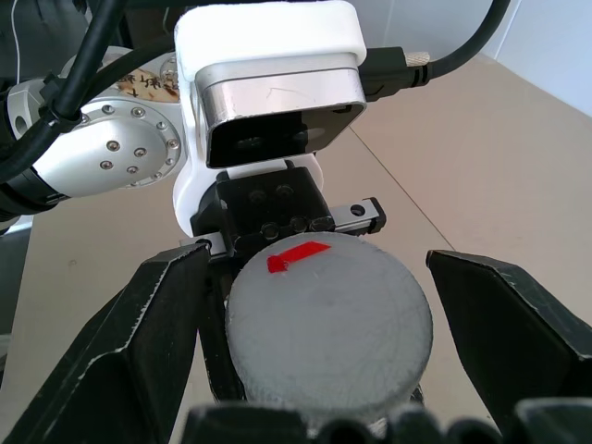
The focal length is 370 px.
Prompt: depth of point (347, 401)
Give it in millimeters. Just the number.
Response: 72

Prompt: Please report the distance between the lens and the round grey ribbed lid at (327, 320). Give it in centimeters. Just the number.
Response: 8.6

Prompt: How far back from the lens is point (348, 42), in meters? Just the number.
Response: 0.085

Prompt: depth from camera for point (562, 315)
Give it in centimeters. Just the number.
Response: 6.4

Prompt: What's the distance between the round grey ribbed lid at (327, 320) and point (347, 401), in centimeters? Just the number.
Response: 1.9

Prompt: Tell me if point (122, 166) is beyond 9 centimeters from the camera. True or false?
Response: True

